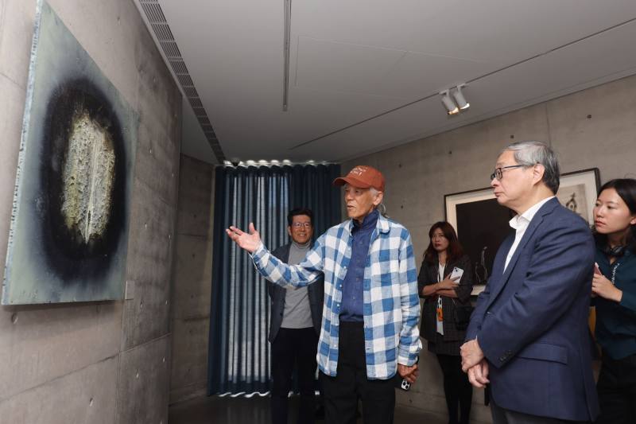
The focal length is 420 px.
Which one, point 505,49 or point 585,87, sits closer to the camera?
point 505,49

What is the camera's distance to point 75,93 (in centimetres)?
147

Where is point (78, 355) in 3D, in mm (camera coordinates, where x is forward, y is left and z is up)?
(1618, 926, -553)

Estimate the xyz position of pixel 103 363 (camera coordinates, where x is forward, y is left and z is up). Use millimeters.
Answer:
(1861, 952, -674)

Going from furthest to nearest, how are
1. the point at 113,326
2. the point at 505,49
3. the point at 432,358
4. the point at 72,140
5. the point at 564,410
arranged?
the point at 432,358
the point at 505,49
the point at 113,326
the point at 72,140
the point at 564,410

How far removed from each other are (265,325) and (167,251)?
2.03 metres

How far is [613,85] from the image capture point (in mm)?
3008

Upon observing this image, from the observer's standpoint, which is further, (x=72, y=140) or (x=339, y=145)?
(x=339, y=145)

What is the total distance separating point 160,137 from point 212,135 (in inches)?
56.4

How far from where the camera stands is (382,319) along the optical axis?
5.42ft

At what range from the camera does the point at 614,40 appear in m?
2.54

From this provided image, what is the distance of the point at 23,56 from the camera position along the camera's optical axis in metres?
1.25

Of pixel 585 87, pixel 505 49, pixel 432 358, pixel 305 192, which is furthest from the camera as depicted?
pixel 305 192

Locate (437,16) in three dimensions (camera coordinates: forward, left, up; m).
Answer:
(2.31, -0.66, 1.08)

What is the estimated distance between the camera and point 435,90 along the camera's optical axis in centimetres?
321

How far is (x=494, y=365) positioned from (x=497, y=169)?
2.14 ft

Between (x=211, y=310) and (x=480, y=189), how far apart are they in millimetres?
3046

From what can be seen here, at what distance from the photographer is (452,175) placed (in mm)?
3934

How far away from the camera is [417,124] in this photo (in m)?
3.87

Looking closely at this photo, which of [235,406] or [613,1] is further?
[235,406]

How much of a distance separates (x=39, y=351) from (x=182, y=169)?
3.45 meters

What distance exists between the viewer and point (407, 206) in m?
4.29

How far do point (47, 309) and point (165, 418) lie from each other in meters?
1.99
